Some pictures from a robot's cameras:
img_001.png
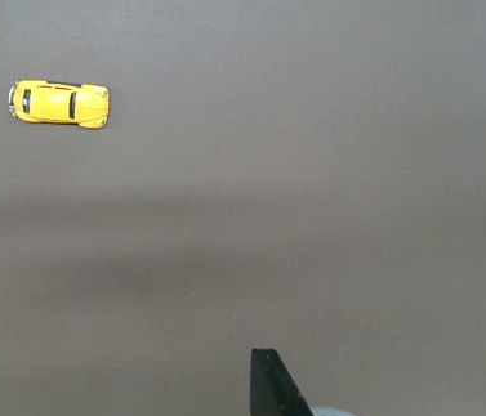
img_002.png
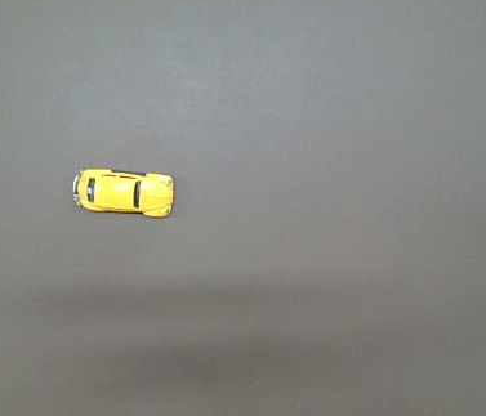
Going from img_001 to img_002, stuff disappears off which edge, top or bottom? bottom
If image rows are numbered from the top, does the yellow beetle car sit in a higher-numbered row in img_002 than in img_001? yes
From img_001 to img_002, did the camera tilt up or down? up
